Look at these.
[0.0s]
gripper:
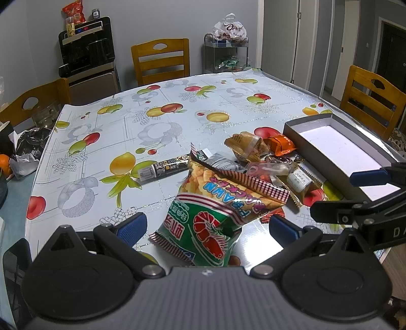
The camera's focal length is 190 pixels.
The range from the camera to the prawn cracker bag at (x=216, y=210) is 15.0 cm.
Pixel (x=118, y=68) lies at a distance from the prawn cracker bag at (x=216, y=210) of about 151.4 cm.
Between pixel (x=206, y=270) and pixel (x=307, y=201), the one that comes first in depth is pixel (x=206, y=270).
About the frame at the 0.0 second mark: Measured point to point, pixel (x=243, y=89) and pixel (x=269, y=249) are 53.7 cm apart.
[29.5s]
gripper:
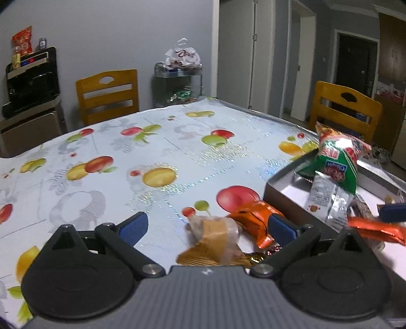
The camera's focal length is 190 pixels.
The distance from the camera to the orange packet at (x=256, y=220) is 19.2 cm.
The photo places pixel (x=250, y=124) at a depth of 48.7 cm.
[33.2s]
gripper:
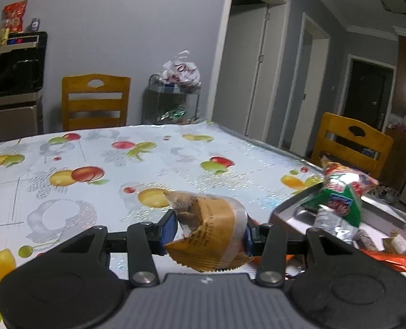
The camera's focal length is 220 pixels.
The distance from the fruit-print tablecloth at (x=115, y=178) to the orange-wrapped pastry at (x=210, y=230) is 27.5 cm.
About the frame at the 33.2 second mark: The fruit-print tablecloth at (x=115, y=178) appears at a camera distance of 33.7 cm.
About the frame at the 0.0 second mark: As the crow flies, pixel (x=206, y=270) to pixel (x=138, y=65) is 140.8 cm.
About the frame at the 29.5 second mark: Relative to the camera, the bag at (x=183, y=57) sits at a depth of 113.8 cm.
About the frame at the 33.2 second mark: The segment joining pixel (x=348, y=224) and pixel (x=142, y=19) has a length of 154.0 cm.
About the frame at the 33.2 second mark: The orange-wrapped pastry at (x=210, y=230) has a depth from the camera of 10.6 cm.
